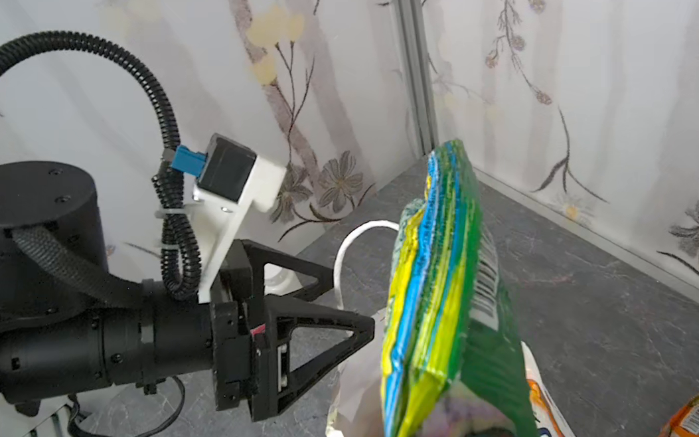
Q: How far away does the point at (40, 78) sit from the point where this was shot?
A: 51.7 cm
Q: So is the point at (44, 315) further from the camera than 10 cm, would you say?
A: Yes
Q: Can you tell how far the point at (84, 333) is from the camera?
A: 26.5 cm
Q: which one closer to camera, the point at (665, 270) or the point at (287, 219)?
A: The point at (665, 270)
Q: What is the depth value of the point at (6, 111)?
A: 51.5 cm
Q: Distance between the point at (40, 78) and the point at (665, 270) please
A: 80.7 cm
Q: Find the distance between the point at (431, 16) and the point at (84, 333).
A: 65.3 cm
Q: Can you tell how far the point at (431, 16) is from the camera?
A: 72.4 cm
